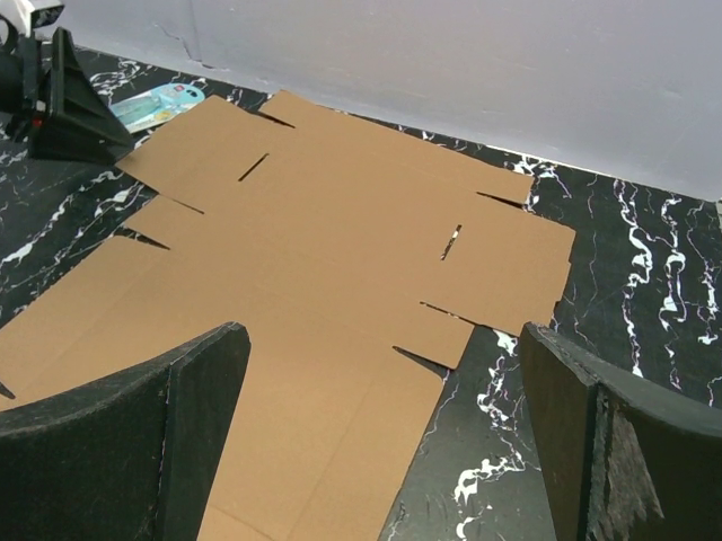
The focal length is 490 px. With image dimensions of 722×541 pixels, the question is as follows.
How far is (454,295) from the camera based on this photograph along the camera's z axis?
0.49 meters

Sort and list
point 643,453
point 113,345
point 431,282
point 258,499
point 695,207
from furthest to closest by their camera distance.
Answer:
1. point 695,207
2. point 431,282
3. point 113,345
4. point 258,499
5. point 643,453

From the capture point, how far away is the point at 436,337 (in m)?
0.46

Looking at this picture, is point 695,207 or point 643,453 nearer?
point 643,453

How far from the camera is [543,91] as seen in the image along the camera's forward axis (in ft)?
1.95

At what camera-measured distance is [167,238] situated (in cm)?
52.6

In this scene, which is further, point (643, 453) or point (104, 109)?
point (104, 109)

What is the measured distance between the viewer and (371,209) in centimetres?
56.3

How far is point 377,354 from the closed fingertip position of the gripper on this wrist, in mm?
299

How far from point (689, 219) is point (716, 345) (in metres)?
0.19

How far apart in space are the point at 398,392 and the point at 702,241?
16.41 inches

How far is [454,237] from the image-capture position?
1.767ft

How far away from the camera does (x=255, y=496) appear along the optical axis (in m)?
0.37

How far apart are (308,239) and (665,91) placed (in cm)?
44.8

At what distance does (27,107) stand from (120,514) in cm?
51.4

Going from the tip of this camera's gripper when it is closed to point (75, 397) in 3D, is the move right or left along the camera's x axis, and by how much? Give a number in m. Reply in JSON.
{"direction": "left", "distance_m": 0.057}

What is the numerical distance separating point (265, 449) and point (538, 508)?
216 millimetres

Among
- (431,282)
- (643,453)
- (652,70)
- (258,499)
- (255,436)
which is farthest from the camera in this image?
(652,70)

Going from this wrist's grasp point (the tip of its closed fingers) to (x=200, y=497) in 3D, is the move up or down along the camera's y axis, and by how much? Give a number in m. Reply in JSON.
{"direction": "down", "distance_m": 0.034}

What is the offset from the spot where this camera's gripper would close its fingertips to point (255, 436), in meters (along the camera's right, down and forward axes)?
(-0.089, 0.113, 0.245)

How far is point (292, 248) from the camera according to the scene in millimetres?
521

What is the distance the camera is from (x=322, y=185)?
0.59m

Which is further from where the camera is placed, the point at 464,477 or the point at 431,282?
the point at 431,282

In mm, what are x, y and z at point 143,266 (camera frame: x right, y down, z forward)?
(-212, -4, 502)

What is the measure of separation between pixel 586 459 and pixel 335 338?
36.6cm

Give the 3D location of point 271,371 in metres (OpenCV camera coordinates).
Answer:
(-0.076, 0.087, 0.431)

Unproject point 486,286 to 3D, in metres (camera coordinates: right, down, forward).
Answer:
(0.130, 0.017, 0.494)
